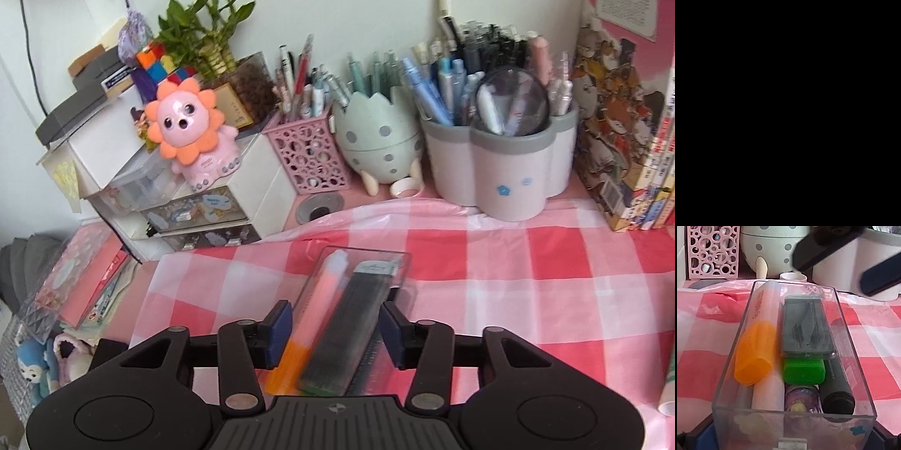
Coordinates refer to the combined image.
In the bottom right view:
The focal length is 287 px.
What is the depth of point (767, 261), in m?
0.337
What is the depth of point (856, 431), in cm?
12.1
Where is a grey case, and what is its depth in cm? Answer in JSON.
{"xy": [807, 328], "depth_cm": 18.2}
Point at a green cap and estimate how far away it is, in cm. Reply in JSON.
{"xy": [803, 370], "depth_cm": 15.5}
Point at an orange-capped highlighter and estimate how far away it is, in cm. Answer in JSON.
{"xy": [757, 355], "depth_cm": 14.7}
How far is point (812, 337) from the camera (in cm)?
17.3
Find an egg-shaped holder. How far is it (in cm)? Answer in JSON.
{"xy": [776, 229], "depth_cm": 31.1}
